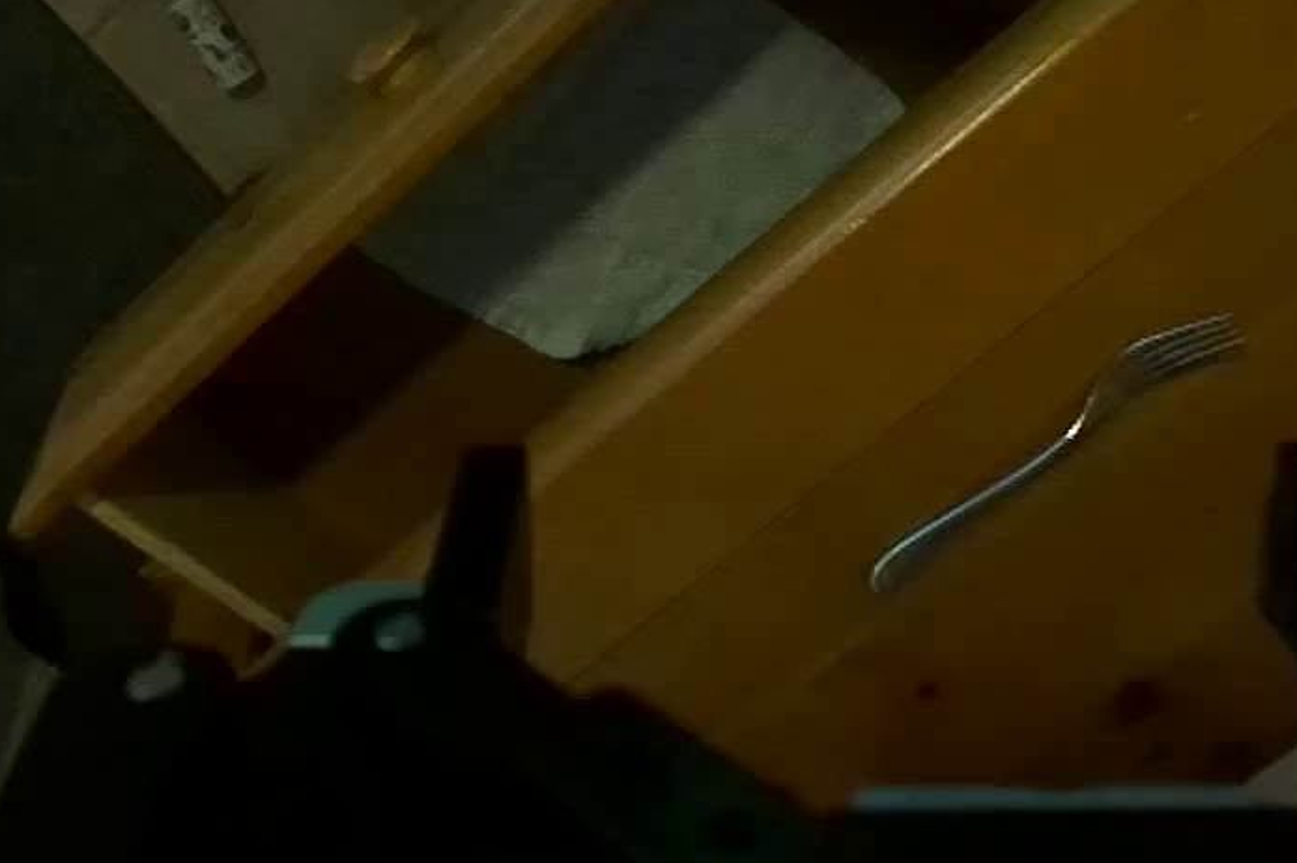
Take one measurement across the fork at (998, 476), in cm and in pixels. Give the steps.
True span ≈ 17.3 cm
Opposite edges: (873, 564), (1230, 315)
Span in the image = √((1230 - 873)² + (564 - 315)²) = 435 px
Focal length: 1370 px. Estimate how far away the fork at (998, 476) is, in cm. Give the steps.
Distance = focal length × true span / span in the image = 1370 × 17.3 / 435 = 54.5 cm
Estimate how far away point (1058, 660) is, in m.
0.61
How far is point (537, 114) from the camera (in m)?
0.72
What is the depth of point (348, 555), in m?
0.80
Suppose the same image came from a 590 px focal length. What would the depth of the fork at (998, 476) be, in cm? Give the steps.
Distance = focal length × true span / span in the image = 590 × 17.3 / 435 = 23.5 cm
